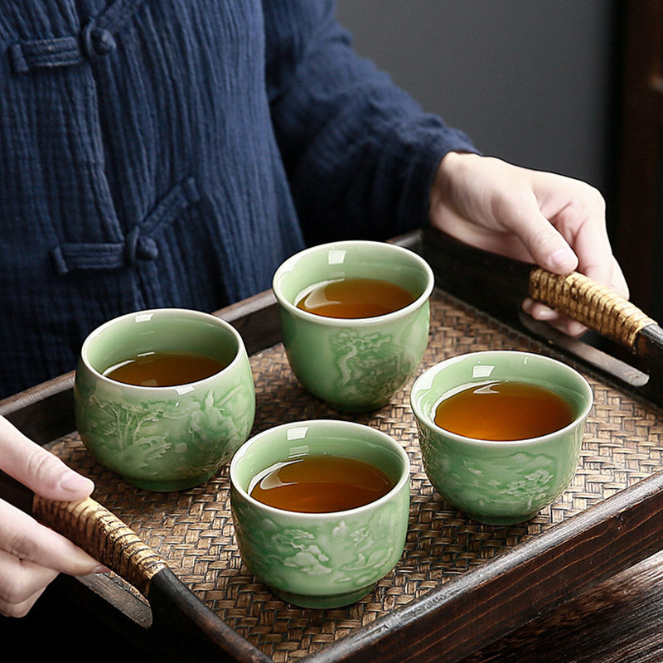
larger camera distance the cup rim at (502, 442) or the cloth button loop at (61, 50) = the cloth button loop
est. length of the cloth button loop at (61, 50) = 5.3 cm
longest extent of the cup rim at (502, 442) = 7.8 cm
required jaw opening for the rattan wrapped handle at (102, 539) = 1.8 cm
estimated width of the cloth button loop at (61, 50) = 1.5 cm
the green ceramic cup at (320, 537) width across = 7.3 cm
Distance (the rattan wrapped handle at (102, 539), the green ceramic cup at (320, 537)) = 9.1 cm
